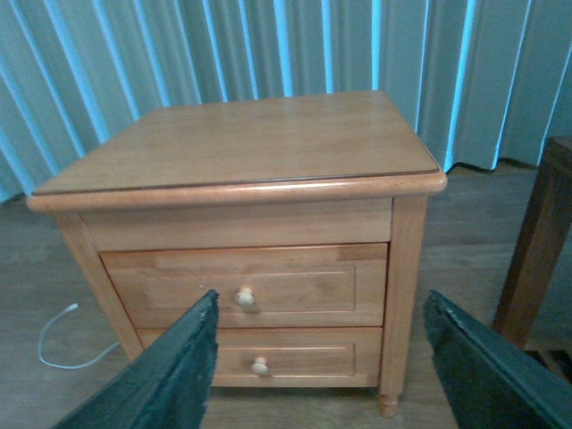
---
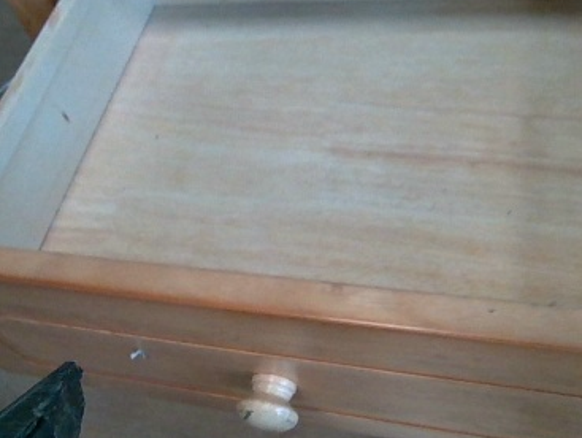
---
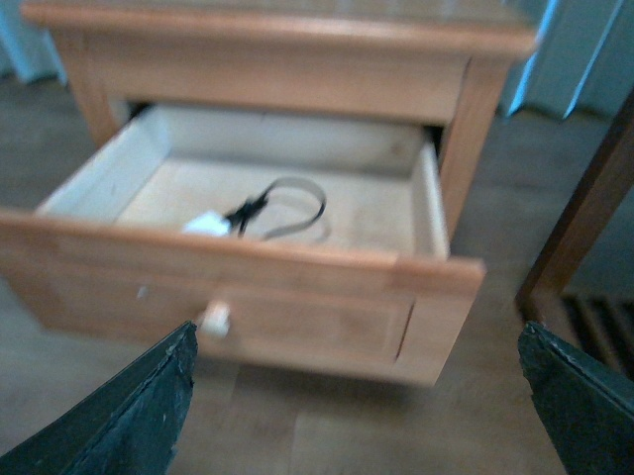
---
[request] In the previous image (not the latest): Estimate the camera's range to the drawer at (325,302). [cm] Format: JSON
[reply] {"estimate_cm": 20.1}
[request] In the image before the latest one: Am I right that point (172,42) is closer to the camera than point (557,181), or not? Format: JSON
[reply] {"estimate": false}
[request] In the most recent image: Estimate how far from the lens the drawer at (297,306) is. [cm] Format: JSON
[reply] {"estimate_cm": 29.1}
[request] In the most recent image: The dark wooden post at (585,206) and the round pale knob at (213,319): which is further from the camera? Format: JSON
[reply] {"estimate": "dark wooden post"}
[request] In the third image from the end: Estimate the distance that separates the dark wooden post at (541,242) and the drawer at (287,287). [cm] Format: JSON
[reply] {"estimate_cm": 37.8}
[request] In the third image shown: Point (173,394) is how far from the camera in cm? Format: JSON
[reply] {"estimate_cm": 8.3}
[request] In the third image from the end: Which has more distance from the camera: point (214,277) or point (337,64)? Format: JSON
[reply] {"estimate": "point (337,64)"}
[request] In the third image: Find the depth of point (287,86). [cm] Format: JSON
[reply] {"estimate_cm": 39.1}
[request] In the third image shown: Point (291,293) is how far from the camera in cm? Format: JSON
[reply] {"estimate_cm": 28.2}
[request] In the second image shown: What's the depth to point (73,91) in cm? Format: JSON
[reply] {"estimate_cm": 38.9}
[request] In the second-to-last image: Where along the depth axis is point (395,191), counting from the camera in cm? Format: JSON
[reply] {"estimate_cm": 34.6}
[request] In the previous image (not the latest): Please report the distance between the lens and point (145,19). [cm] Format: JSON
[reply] {"estimate_cm": 46.0}
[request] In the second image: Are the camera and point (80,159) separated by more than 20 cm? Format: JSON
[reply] {"estimate": true}
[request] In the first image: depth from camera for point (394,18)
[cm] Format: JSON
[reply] {"estimate_cm": 110.4}
